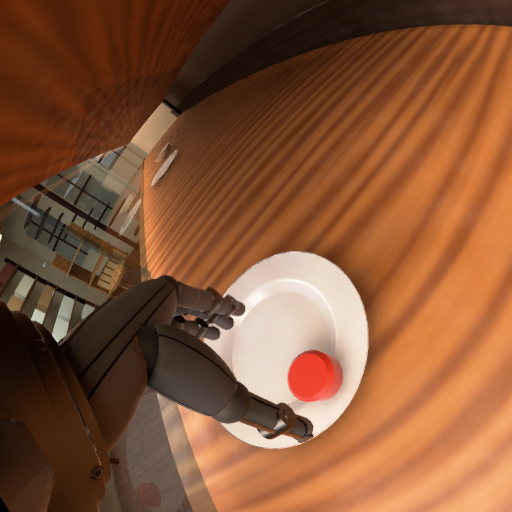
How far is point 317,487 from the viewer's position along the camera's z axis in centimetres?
14.5

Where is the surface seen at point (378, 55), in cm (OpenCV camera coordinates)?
(29.6, -48.4, 39.8)

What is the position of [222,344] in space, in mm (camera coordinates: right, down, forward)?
(-43, 113, 298)

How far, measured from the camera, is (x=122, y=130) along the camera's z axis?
1295 mm

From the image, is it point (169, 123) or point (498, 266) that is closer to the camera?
point (498, 266)

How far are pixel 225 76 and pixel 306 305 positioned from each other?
1.795 m

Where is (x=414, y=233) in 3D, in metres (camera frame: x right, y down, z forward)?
(0.157, -0.022, 0.206)

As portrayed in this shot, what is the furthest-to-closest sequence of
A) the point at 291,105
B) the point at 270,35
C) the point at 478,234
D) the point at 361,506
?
the point at 270,35
the point at 291,105
the point at 478,234
the point at 361,506

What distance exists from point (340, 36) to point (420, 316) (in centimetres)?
91.9

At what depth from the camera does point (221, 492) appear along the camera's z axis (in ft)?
0.638

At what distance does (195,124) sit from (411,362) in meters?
1.741

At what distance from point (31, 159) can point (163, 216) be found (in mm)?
559

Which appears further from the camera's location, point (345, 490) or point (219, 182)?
point (219, 182)

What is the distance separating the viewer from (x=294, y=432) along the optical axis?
0.095m

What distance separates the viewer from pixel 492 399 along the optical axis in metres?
0.095

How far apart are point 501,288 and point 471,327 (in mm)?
42

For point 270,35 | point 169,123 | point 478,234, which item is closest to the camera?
point 478,234

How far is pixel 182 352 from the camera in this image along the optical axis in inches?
2.83

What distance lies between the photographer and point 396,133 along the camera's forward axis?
0.274m

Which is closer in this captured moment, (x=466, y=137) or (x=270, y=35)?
(x=466, y=137)

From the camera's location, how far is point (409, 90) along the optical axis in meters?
0.286

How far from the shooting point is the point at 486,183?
0.530 feet

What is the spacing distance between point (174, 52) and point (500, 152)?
112.4 cm
